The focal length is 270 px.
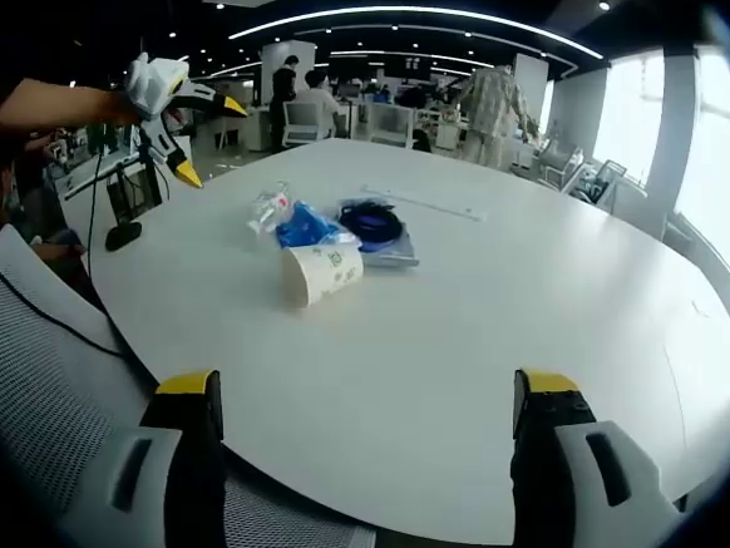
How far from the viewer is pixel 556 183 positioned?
1.872 metres

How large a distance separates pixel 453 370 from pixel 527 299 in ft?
0.613

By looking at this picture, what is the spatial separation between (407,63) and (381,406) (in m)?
3.609

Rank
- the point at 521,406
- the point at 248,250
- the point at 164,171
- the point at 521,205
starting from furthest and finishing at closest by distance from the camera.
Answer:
1. the point at 164,171
2. the point at 521,205
3. the point at 248,250
4. the point at 521,406

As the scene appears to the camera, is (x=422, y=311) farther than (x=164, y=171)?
No

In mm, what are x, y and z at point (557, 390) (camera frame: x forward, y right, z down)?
(76, 75, 47)

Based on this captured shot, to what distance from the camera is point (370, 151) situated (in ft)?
3.214

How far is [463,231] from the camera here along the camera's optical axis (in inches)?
19.41

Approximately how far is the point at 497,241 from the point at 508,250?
0.032 m

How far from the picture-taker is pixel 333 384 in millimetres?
233

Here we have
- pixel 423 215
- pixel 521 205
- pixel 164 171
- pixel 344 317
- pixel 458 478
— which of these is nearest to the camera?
pixel 458 478

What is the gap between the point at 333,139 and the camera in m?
1.149

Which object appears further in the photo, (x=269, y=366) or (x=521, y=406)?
(x=269, y=366)

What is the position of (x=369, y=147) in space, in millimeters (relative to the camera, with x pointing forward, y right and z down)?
(1056, 19, -547)

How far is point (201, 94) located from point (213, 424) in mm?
393

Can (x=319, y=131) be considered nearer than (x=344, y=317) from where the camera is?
No

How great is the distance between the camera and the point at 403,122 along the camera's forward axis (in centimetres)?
231.9

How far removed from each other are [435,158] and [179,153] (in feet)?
3.105

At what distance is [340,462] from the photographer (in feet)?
0.569

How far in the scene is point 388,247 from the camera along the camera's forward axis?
0.408m

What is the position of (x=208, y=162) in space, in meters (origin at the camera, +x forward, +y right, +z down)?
(3.514, -2.563, -1.793)

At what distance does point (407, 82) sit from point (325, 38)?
11.502 feet

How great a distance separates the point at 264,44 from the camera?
3.874 metres
